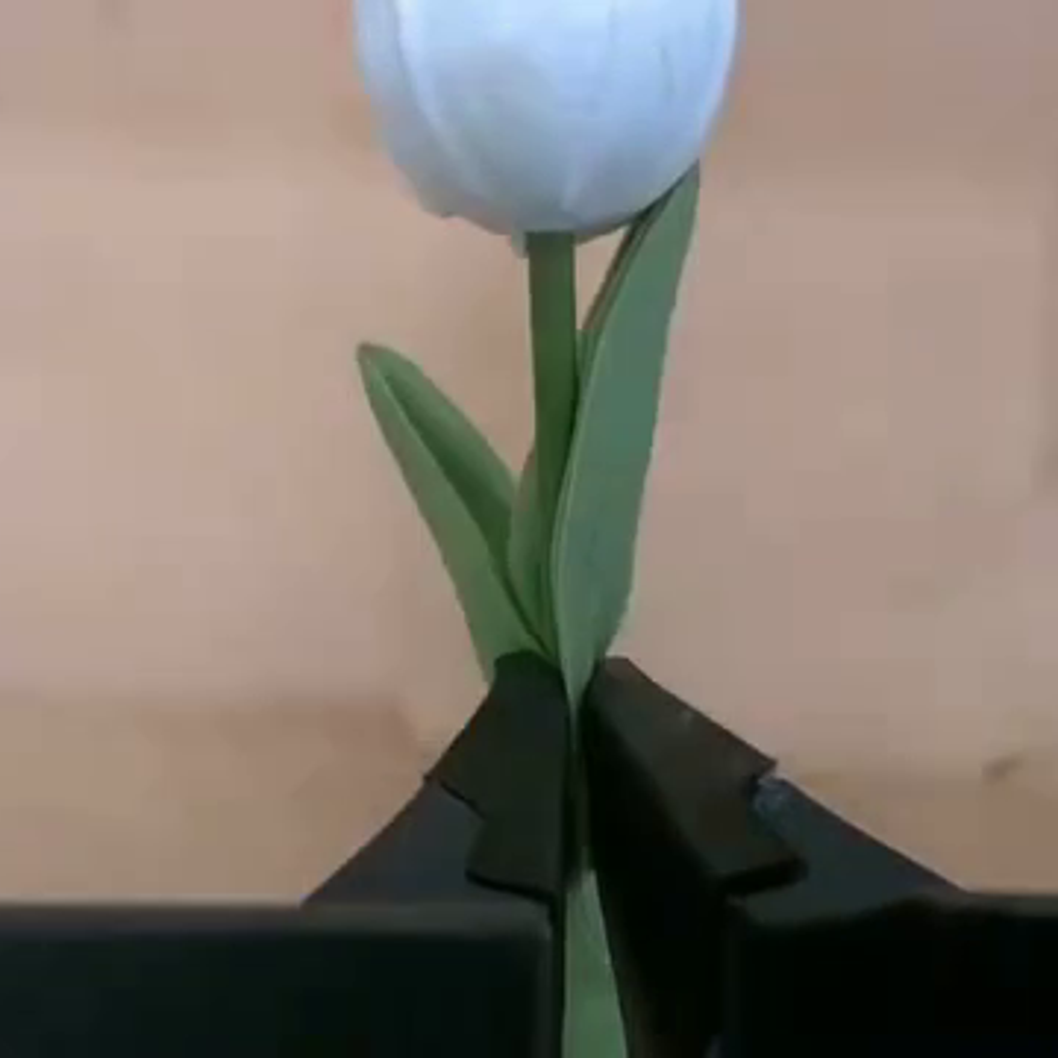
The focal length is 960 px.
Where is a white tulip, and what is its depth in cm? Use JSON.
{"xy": [548, 107], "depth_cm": 8.0}
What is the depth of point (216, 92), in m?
0.172
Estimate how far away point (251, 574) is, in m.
0.165
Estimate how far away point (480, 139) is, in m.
0.082
